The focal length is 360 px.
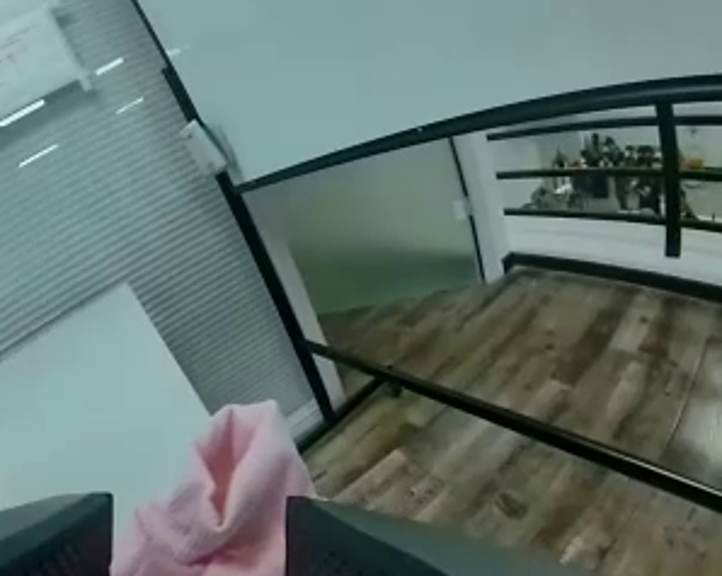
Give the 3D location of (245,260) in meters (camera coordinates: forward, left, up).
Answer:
(1.008, 0.316, 0.083)

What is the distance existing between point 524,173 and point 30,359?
203.9 cm

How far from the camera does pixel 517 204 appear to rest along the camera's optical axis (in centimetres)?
184.3

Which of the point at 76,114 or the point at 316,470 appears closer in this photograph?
the point at 76,114

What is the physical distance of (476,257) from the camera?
1.75 metres

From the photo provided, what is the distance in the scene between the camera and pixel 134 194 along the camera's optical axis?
779mm

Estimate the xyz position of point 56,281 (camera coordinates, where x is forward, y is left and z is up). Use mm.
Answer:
(670, 709, 30)

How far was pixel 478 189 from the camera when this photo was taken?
63.39 inches

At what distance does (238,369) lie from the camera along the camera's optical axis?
1.04m

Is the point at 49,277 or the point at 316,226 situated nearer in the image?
the point at 49,277

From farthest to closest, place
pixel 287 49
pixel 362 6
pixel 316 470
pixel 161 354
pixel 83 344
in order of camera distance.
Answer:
1. pixel 316 470
2. pixel 287 49
3. pixel 83 344
4. pixel 362 6
5. pixel 161 354

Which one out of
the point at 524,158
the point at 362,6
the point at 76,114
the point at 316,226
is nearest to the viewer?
the point at 362,6

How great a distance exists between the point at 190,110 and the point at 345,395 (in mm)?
1024

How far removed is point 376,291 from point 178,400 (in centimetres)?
147.7

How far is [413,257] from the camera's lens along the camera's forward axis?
1592mm

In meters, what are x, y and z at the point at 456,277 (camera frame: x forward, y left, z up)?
(1.765, -0.430, 0.050)

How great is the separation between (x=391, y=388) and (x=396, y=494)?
42.2 centimetres

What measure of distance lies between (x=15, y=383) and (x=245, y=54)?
2.145 ft

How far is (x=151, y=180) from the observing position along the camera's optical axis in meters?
0.80

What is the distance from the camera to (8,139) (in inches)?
21.82

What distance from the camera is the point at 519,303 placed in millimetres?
1534

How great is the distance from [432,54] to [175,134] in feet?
2.35

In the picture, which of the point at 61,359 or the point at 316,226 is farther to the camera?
the point at 316,226
